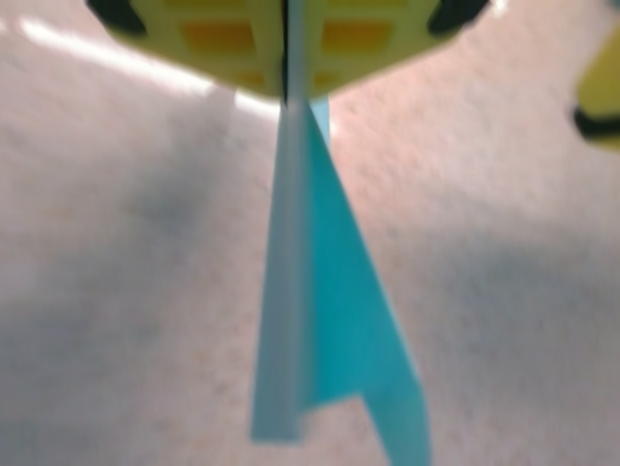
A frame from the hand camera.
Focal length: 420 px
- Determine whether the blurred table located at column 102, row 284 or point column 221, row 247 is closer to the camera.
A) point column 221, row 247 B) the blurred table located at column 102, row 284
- B) the blurred table located at column 102, row 284
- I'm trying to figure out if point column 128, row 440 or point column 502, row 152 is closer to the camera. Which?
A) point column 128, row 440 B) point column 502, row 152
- A) point column 128, row 440
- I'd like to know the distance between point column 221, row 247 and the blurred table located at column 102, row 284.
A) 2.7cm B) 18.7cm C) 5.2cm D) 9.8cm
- C) 5.2cm
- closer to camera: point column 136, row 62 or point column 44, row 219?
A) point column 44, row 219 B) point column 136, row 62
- A) point column 44, row 219
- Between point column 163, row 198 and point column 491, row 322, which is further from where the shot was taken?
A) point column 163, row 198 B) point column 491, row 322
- B) point column 491, row 322
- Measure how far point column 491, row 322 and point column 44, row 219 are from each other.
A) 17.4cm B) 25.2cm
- B) 25.2cm
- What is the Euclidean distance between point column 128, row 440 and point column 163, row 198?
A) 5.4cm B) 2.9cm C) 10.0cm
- C) 10.0cm
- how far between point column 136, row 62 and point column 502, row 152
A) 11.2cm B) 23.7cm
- B) 23.7cm
